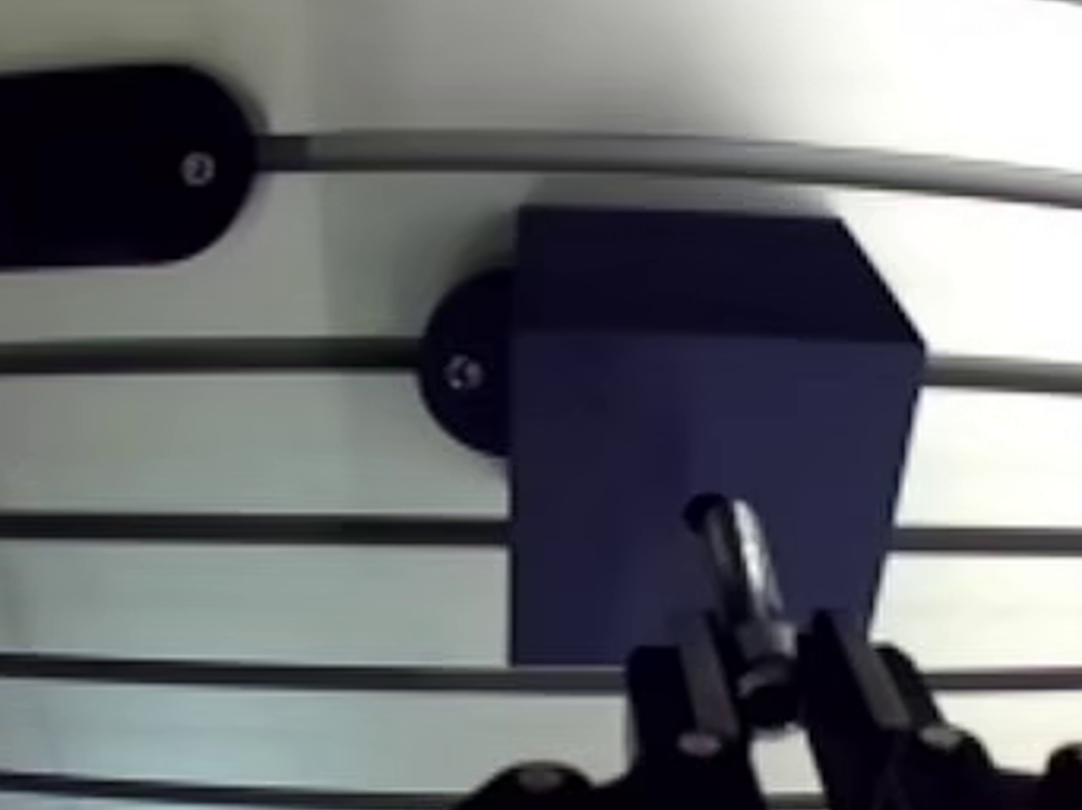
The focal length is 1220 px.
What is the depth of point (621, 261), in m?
0.236
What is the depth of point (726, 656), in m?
0.173
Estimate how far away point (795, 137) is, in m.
0.255
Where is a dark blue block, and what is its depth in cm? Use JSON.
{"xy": [716, 343], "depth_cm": 20.8}
